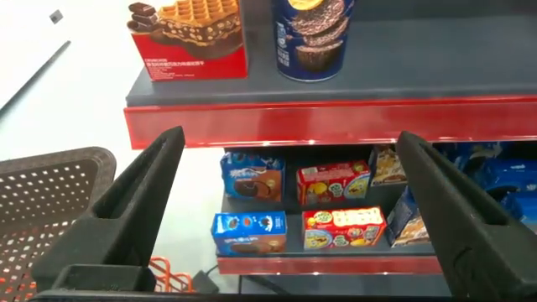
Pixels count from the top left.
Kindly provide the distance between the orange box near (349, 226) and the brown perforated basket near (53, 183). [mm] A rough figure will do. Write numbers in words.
four hundred ten millimetres

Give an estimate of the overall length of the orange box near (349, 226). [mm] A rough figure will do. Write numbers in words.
one hundred thirty-nine millimetres

